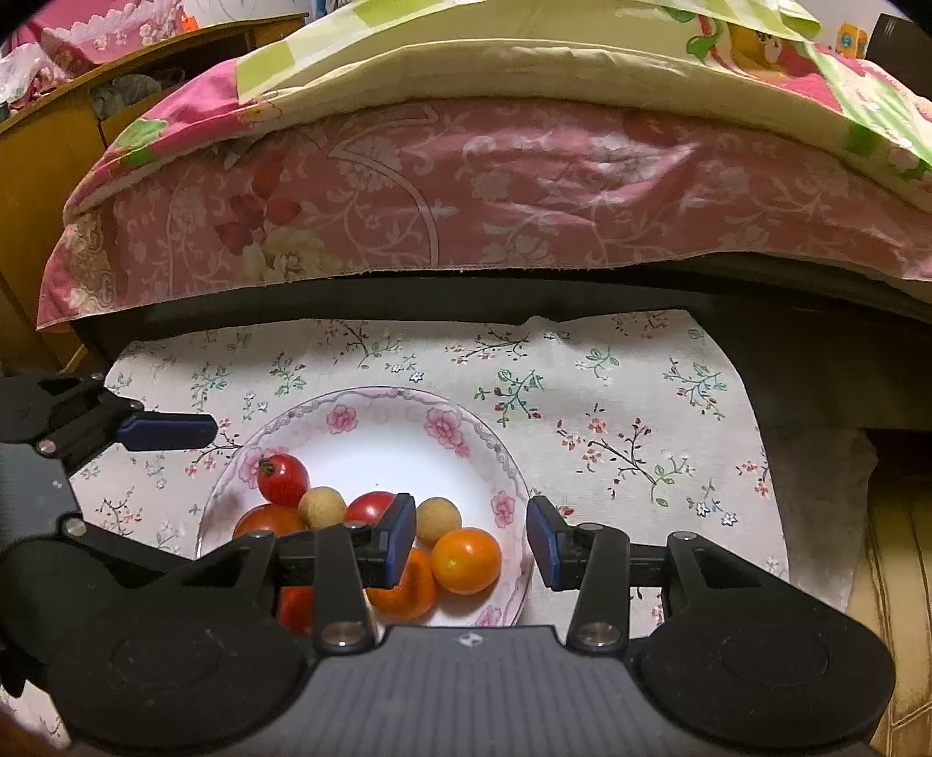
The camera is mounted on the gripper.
(1) depth check: the glossy orange fruit @ (467, 555) vs the small yellow fruit @ (321, 508), which is farther
Solution: The small yellow fruit
(2) Exceeds 20mm in width: the glossy orange fruit @ (467, 555)?
Solution: Yes
(3) Please tell me the depth of the pink patterned cover @ (429, 185) as seen from the camera. Answer in millimeters.
Solution: Approx. 251mm
